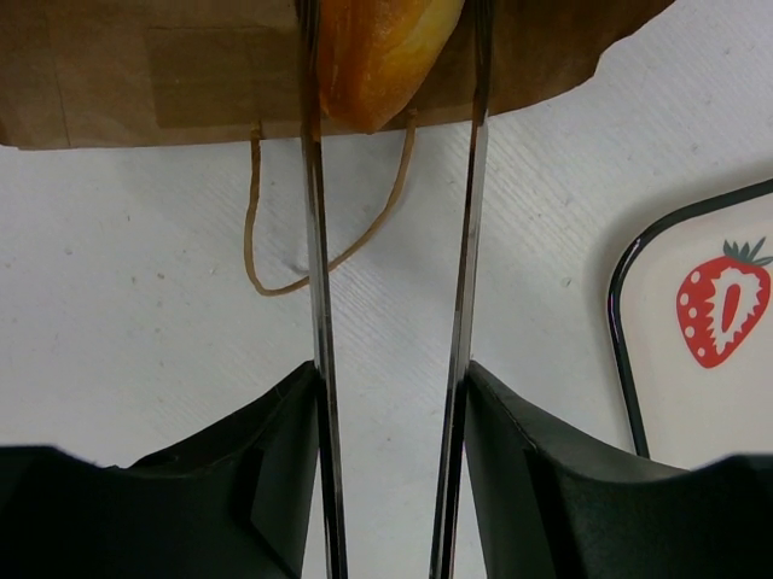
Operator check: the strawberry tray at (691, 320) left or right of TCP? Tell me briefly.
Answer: Hmm, right.
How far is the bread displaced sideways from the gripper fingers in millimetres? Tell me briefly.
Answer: 5 mm left, roughly.
